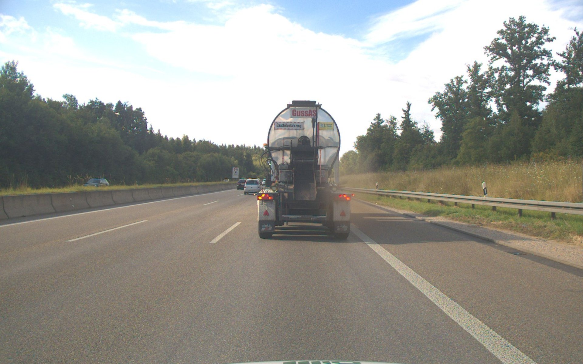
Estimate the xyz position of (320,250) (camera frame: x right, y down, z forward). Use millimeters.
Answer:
(525, 1502, 10788)

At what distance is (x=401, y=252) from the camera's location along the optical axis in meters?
10.6

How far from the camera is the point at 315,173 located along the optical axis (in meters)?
12.8

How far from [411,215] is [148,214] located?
461 inches

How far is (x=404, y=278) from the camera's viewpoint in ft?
25.6

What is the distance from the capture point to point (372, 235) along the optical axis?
1399 centimetres

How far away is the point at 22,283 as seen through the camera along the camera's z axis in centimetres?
710

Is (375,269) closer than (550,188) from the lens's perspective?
Yes

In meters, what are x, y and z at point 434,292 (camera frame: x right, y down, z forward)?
(1.92, 1.50, 6.78)

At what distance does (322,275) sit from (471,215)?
12.9m

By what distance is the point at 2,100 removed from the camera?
2224 inches

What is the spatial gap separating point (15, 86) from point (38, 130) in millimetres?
5700

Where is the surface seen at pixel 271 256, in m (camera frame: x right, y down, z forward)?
(-0.49, 1.50, 9.89)

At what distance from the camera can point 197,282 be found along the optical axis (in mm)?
7257

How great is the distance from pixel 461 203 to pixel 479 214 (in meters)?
4.08

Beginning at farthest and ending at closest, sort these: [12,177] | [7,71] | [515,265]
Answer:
[7,71], [12,177], [515,265]

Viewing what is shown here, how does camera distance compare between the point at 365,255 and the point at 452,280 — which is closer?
the point at 452,280

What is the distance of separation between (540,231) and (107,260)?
11.6m

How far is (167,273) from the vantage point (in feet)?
26.1

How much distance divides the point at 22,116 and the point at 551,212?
5908 cm

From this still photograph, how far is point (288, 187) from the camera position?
41.2 ft

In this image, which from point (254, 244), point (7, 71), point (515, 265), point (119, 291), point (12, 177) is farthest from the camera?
point (7, 71)

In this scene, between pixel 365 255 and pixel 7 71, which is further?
pixel 7 71
